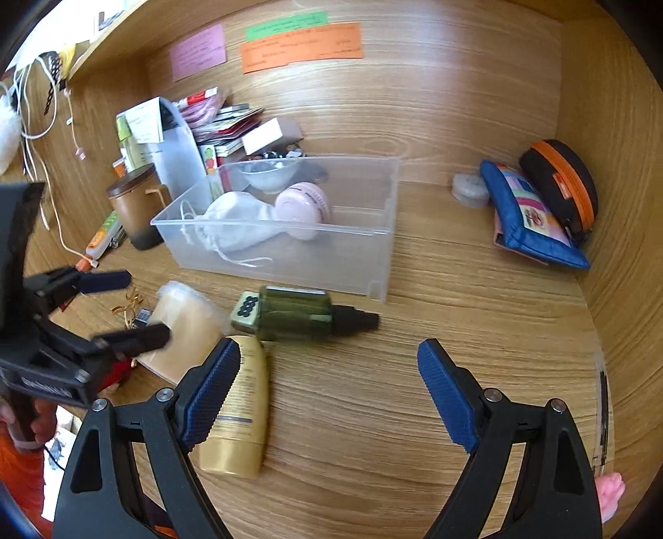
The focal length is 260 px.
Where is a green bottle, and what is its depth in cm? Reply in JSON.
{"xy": [277, 313], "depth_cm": 17.1}
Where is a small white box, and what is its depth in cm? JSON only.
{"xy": [279, 132], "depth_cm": 33.0}
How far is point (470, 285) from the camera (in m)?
0.227
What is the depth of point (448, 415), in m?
0.073
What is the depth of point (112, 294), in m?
0.264
